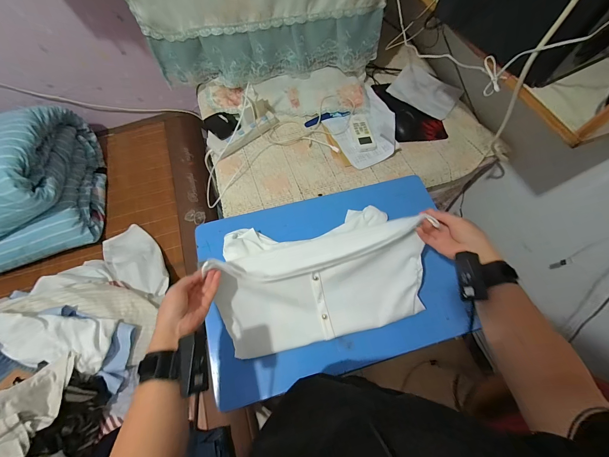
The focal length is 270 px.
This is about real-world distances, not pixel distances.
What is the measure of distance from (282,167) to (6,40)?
3.437 feet

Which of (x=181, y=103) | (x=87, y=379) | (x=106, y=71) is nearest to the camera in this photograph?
(x=87, y=379)

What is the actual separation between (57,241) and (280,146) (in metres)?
0.840

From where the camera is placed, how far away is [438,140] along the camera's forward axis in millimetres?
811

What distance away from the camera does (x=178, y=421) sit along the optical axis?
1.058ft

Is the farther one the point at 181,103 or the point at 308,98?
the point at 181,103

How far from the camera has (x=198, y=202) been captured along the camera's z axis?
3.538 feet

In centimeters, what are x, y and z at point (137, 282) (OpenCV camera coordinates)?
(-55.0, 17.7, 87.5)

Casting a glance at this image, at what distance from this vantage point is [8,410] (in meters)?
0.550

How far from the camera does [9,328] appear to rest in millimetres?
630

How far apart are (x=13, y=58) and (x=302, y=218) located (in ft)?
3.903

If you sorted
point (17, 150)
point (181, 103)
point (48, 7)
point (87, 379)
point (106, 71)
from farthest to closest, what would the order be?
point (181, 103) → point (106, 71) → point (48, 7) → point (17, 150) → point (87, 379)

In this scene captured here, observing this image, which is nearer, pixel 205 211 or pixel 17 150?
pixel 17 150

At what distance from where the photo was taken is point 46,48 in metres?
0.940

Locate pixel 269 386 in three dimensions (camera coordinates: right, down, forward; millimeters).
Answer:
(-66, 301, 506)

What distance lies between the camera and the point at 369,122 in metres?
0.813

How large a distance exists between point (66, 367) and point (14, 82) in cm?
107.4

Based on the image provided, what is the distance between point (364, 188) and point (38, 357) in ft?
2.969

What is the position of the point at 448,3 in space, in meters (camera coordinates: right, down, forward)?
(0.272, -0.427, 0.505)

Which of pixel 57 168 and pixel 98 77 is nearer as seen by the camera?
pixel 57 168

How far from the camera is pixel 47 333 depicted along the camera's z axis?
2.112ft

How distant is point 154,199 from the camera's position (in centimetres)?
110.0

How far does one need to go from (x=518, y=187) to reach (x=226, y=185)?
86.2 centimetres
